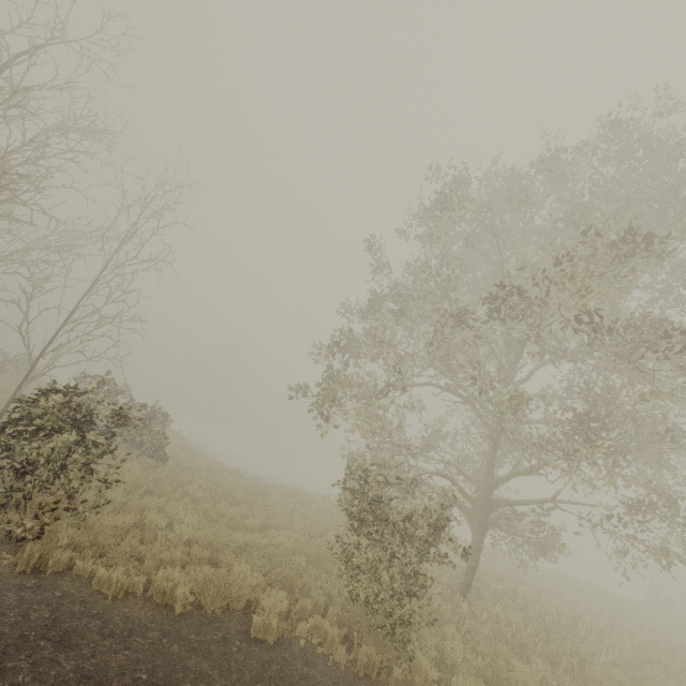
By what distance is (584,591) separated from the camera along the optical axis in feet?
54.4

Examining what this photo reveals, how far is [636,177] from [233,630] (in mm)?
13407

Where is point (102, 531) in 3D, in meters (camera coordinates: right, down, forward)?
(-4.61, 3.61, 6.58)

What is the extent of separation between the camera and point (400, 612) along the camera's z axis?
236 inches

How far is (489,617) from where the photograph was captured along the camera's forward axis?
9.58 m

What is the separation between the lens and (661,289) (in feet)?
31.1

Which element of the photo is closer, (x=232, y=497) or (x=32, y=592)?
(x=32, y=592)

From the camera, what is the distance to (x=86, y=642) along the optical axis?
176 inches

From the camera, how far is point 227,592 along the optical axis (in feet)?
20.1

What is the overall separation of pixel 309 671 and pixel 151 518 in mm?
4540

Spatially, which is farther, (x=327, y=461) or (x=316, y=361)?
(x=327, y=461)

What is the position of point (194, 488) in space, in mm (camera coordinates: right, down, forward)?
(-4933, 4827, 11398)

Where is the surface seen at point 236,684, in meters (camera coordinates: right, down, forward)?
(-1.45, 4.63, 4.65)

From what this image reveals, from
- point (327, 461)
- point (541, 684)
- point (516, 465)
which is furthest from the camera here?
point (327, 461)

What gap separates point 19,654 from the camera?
399 centimetres

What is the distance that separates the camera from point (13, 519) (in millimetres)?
6070

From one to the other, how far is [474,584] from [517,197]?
11902 millimetres

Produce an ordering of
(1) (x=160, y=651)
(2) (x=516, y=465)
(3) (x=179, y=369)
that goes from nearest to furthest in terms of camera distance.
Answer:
(1) (x=160, y=651)
(2) (x=516, y=465)
(3) (x=179, y=369)

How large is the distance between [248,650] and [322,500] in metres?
11.9

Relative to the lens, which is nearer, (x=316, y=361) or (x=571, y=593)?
(x=316, y=361)

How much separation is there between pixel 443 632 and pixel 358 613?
1924mm

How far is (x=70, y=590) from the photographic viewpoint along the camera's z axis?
17.5ft

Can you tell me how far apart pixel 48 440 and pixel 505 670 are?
9384 mm
